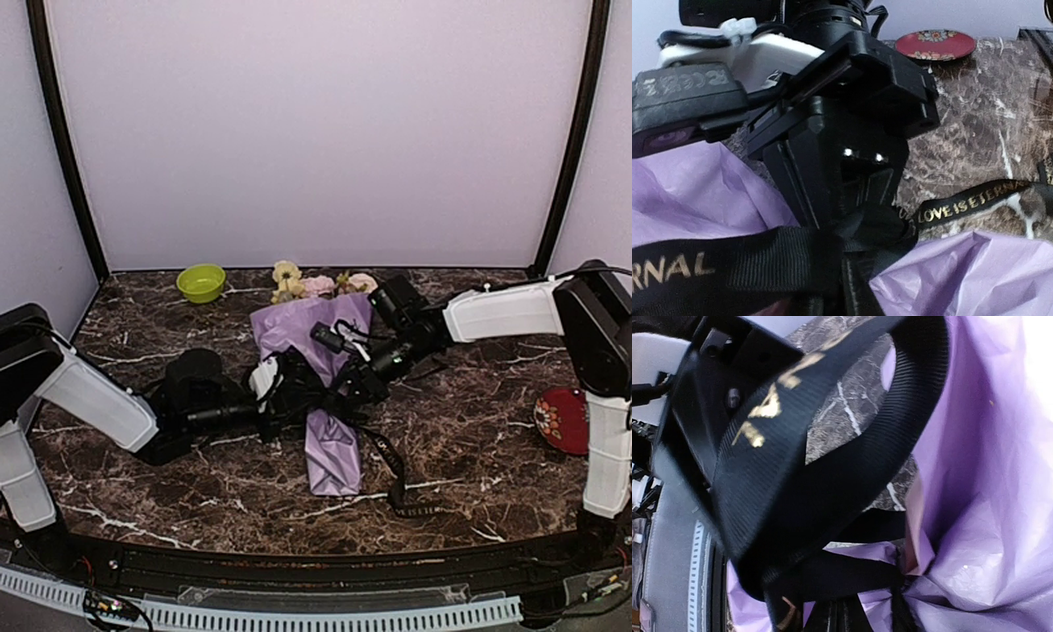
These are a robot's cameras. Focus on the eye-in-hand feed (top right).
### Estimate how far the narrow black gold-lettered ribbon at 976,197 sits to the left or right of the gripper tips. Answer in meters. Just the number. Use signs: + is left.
-0.134

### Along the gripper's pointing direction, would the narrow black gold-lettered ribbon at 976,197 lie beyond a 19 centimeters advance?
Nope.

